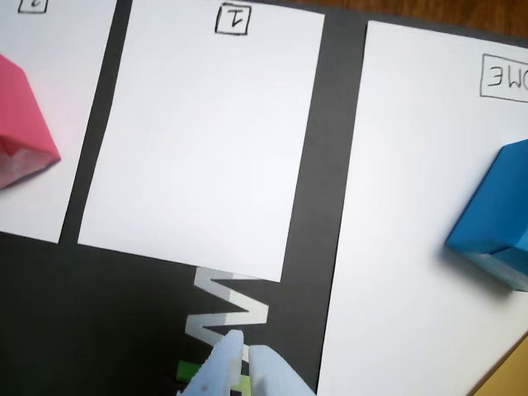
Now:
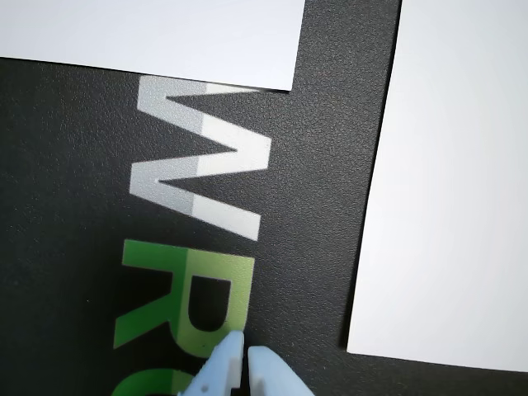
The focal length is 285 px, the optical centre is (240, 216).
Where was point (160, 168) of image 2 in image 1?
moved
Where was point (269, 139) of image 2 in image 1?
moved
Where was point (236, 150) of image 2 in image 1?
moved
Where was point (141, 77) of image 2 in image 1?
moved
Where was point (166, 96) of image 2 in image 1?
moved
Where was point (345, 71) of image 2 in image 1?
moved
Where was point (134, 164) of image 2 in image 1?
moved
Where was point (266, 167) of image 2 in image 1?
moved
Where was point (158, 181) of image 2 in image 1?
moved
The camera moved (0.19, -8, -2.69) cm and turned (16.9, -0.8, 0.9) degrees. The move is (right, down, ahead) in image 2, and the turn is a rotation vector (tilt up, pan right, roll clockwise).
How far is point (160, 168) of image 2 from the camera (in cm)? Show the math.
Match in image 1: it moved, so can't triangulate
Estimated depth ≈ 9.6 cm
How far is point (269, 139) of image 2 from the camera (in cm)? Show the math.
Match in image 1: it moved, so can't triangulate
Estimated depth ≈ 9.6 cm
